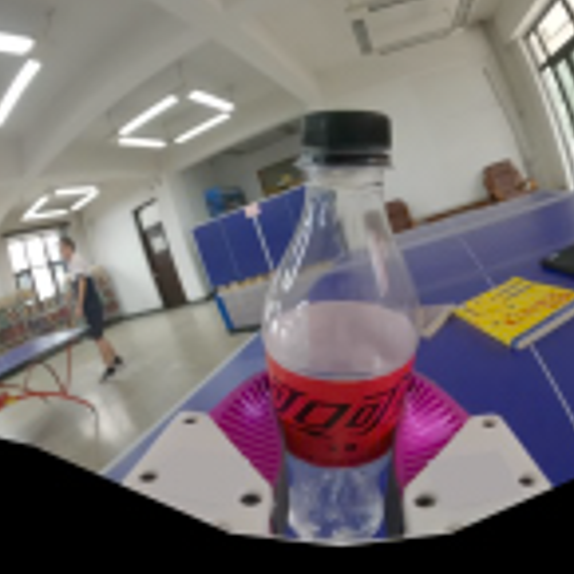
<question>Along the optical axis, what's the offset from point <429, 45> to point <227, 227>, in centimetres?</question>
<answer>212 cm</answer>
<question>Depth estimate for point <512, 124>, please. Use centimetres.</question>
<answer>476 cm</answer>
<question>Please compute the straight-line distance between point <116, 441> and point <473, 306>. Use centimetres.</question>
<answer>281 cm</answer>
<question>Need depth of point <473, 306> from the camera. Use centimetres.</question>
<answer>69 cm</answer>
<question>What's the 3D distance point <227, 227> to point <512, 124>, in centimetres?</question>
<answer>592 cm</answer>
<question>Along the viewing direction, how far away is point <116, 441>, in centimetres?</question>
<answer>238 cm</answer>
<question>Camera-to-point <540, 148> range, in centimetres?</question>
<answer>466 cm</answer>
